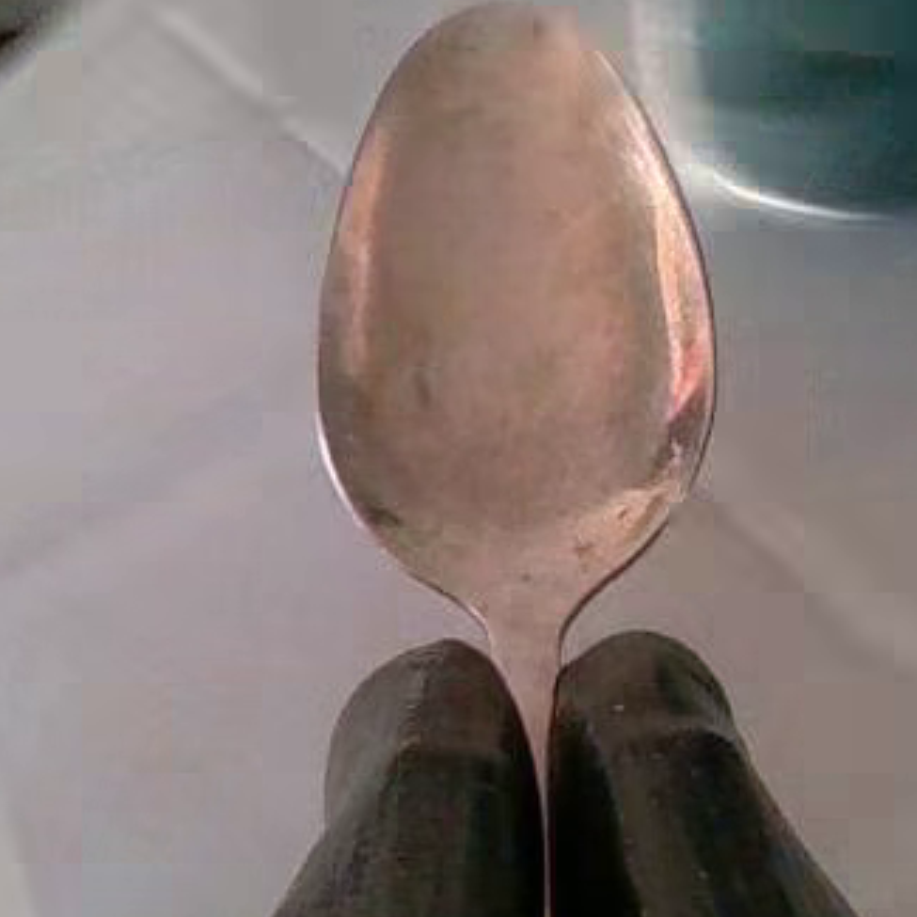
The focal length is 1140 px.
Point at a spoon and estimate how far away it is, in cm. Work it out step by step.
Location: (514, 314)
Edges: (320, 403), (712, 403)
Apparent span = 712 - 320 = 392 px
Real span ~ 4.1 cm
Distance from the camera = focal length * real span / apparent span = 1140 * 4.1 / 392 = 11.9 cm
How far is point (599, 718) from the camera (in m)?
0.080
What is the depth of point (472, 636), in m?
0.129
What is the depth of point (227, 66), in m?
0.286
